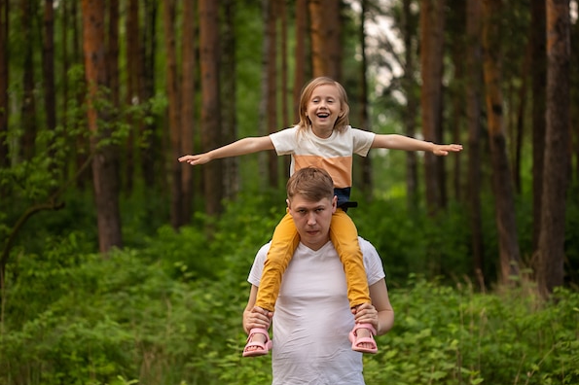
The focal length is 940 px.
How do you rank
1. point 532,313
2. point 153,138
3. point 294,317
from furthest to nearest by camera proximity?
1. point 153,138
2. point 532,313
3. point 294,317

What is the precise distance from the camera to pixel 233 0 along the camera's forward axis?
30.6m

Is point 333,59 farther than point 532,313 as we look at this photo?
Yes

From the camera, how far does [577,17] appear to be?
1749cm

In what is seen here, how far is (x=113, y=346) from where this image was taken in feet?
29.5

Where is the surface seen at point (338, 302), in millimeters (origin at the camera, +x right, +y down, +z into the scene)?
(228, 518, 4392)

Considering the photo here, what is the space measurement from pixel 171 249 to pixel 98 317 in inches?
263

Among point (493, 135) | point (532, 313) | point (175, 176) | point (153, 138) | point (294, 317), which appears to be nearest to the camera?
point (294, 317)

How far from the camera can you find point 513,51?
1772 centimetres

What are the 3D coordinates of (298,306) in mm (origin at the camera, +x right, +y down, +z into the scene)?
(41, 535, 4381)

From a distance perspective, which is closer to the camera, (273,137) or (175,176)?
(273,137)

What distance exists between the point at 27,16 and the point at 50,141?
629 inches

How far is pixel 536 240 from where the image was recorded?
1584 centimetres

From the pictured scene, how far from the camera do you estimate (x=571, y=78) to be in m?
15.7

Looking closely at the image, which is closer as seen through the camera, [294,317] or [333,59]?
[294,317]

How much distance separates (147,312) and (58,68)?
94.3 feet

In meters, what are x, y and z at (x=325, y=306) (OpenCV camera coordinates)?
(0.17, 0.54, 4.38)

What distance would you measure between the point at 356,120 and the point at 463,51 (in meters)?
13.7

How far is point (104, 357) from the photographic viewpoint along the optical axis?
8.77m

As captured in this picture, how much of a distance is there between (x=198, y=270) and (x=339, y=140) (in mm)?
11344

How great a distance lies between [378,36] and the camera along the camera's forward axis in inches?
1328

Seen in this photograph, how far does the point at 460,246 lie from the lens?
63.6 ft

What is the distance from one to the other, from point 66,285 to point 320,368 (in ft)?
22.5
